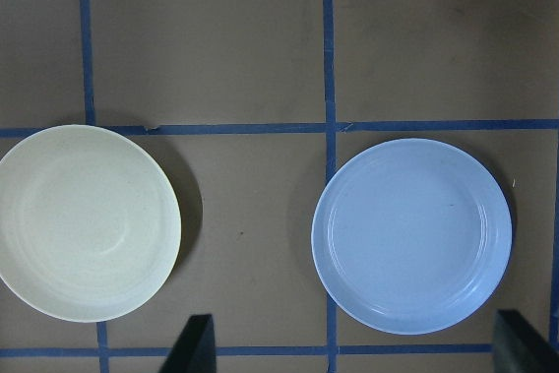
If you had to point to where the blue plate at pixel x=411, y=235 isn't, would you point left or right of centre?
Left
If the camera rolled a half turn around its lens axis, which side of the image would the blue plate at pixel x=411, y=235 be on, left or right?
Left
